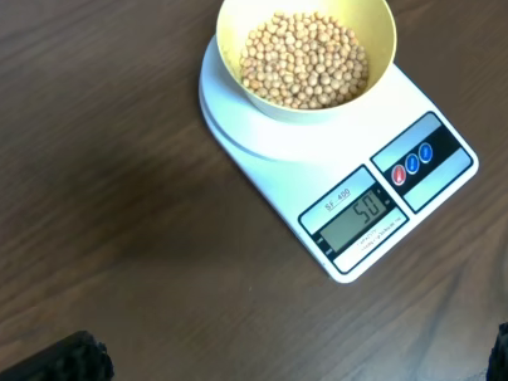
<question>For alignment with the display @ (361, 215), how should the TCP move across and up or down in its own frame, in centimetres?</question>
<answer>You'd move 4.5 centimetres right and 6.5 centimetres down.</answer>
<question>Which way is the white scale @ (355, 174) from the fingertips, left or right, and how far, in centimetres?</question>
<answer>Something like 4.1 centimetres right.</answer>
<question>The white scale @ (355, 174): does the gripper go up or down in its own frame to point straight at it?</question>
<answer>Move the gripper down.</answer>
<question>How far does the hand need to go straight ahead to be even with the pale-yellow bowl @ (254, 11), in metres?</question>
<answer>The pale-yellow bowl @ (254, 11) is 0.261 metres ahead.</answer>
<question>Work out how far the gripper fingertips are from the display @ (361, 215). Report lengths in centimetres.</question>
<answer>About 21.7 centimetres from the display @ (361, 215).</answer>
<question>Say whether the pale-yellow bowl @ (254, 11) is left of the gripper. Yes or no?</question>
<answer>Yes</answer>
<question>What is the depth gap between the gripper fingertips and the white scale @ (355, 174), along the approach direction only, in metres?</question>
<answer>0.220 metres forward.</answer>
